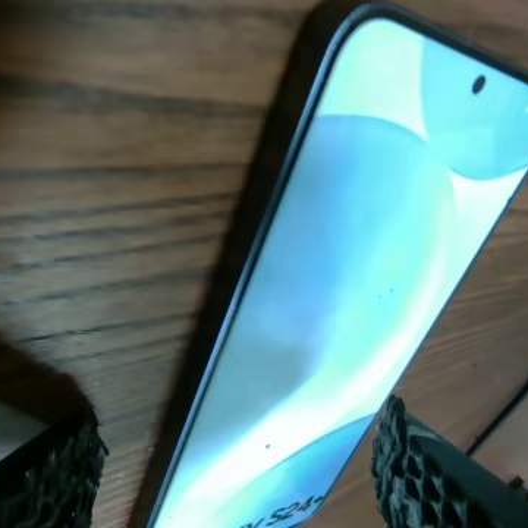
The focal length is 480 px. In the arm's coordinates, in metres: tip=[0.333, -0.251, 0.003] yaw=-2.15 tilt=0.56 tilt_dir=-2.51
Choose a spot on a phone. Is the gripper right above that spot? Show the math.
Phone: pixel (412, 123)
Spot straight below the gripper: (214, 396)
Offset right in the image ≈ 0.040 m
Offset up in the image ≈ 0.054 m
Image right, in the arm's axes = (cos(yaw), sin(yaw)) = (cos(-2.15), sin(-2.15)) = (-0.547, -0.837)
Image up, in the arm's axes = (-sin(yaw), cos(yaw)) = (0.837, -0.547)
Move = offset right × image right + offset up × image up = 0.040 × (-0.547, -0.837) + 0.054 × (0.837, -0.547) = (0.023, -0.063) m
New position = tip + move = (0.333, -0.251) + (0.023, -0.063) = (0.356, -0.314) m
Distance to move = √(0.023² + (-0.063)²) = 0.067 m
Lined up (within 0.02 m)? 0.067 ≥ 0.02, so no
